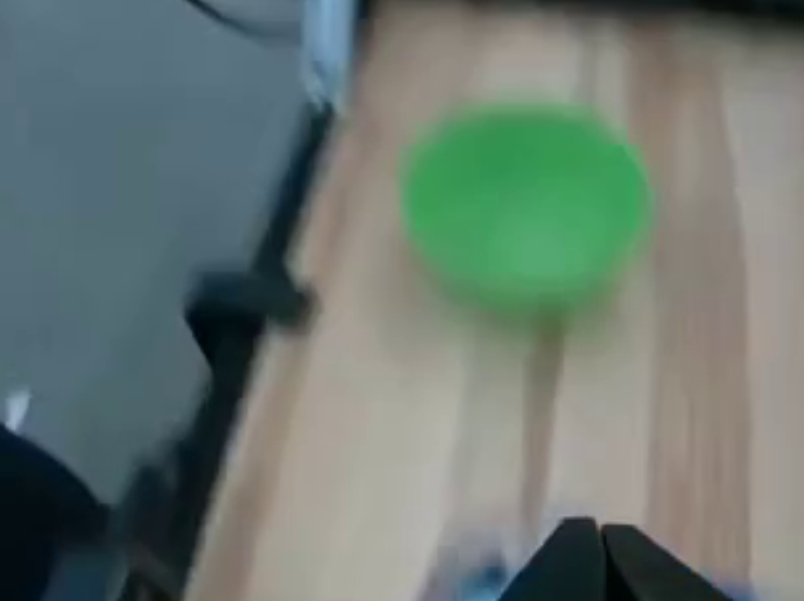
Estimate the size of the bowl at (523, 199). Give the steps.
Actual size ≈ 11.7 cm
Edges: (402, 210), (649, 210)
Size in the image = 649 - 402 = 247 px
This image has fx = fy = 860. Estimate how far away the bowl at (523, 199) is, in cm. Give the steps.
Distance = focal length * actual size / size in the image = 860 * 11.7 / 247 = 40.7 cm
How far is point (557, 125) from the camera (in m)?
0.435
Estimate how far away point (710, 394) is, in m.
0.405
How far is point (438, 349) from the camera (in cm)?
41.2
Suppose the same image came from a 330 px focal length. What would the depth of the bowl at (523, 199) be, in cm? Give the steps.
Distance = focal length * actual size / size in the image = 330 * 11.7 / 247 = 15.6 cm
